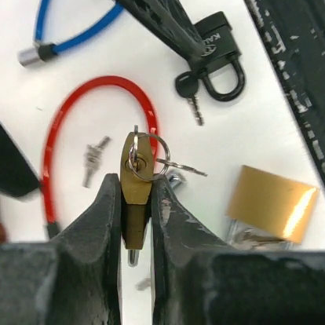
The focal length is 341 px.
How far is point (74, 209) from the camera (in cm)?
42.6
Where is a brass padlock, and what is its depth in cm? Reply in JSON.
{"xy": [272, 202], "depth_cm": 29.5}
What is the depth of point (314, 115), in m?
0.306
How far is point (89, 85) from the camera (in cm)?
44.3
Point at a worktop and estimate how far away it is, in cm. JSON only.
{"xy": [246, 118], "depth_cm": 33.7}
